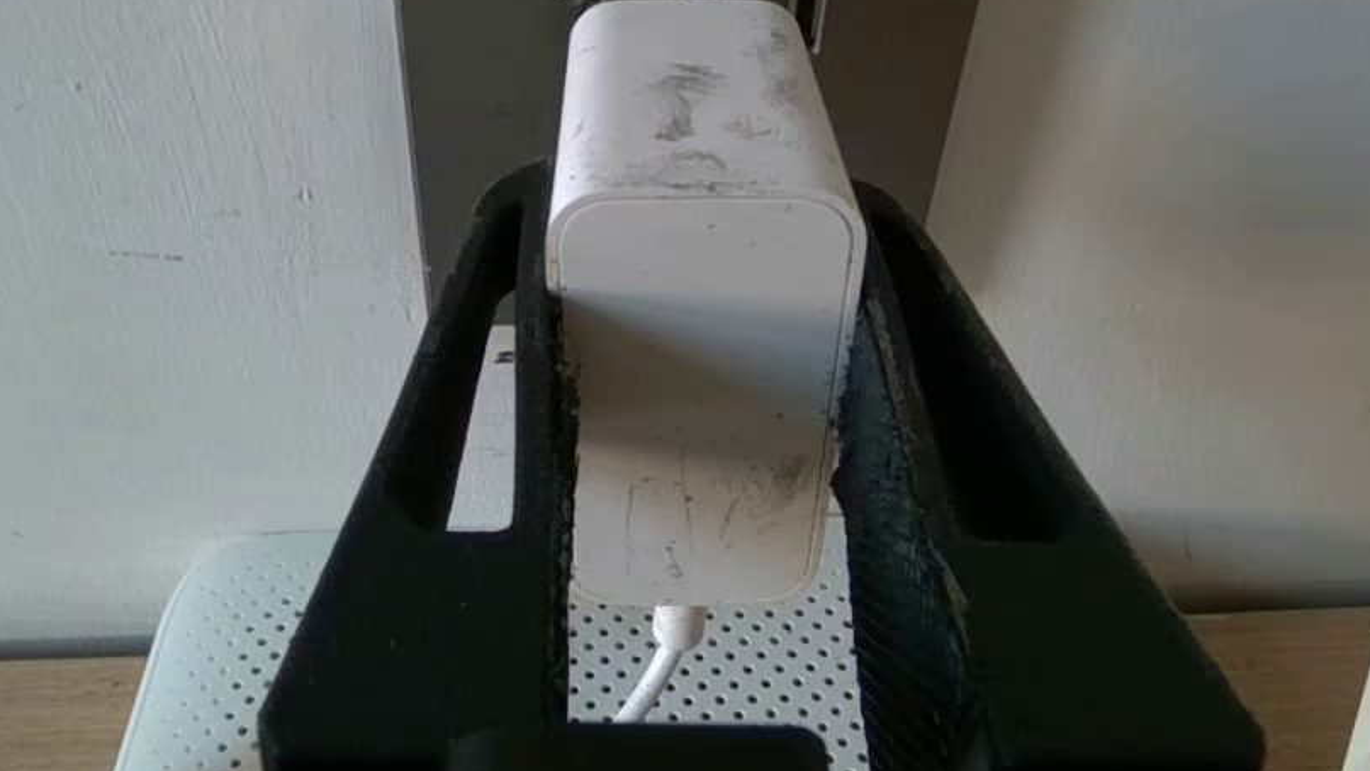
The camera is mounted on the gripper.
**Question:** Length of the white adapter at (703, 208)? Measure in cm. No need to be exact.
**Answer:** 7

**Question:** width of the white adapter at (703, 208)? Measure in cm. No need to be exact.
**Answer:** 3

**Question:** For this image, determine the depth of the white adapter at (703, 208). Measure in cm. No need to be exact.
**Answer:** 10

